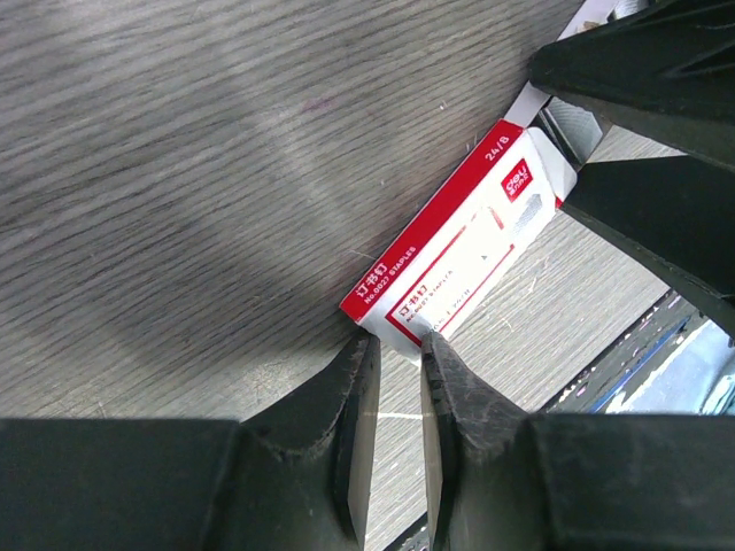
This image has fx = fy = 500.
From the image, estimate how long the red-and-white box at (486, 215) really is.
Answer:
Estimated 2.9 in.
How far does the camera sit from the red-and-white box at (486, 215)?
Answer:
Estimated at 5.4 in.
